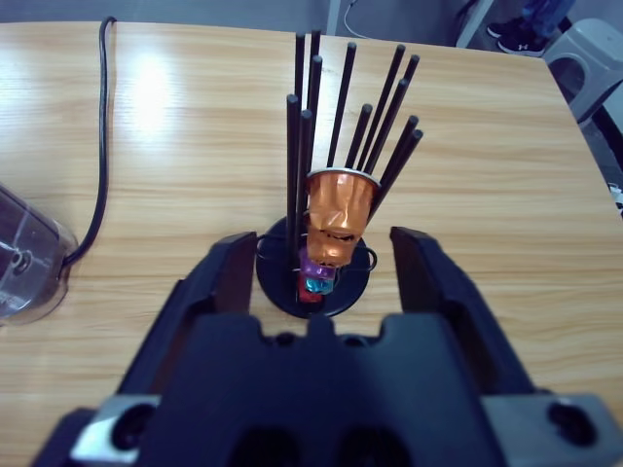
<question>How far back from the lens is the spot at pixel x=217, y=35? Measure in inches.</question>
<answer>15.8 inches</answer>
<question>Check if the spot at pixel x=197, y=362 is closer to camera than the spot at pixel x=491, y=173. Answer yes or no.</question>
<answer>yes</answer>
<question>Give me the direct distance from the spot at pixel x=194, y=310 to the spot at pixel x=491, y=173. Measure in inches.</question>
<answer>15.6 inches</answer>
<question>Estimate how far from the lens the spot at pixel x=264, y=56 is. Measure in inches.</question>
<answer>15.6 inches</answer>
<question>Tell me how far into the scene the spot at pixel x=194, y=310 sits, measured from the camera. Measure in inches.</question>
<answer>2.9 inches</answer>
<question>Which is more close to camera, the spot at pixel x=91, y=321 or the spot at pixel x=557, y=166?</question>
<answer>the spot at pixel x=91, y=321</answer>
<question>For the log: distance between the spot at pixel x=557, y=166 and the spot at pixel x=197, y=362? Measure in inches.</question>
<answer>19.3 inches</answer>
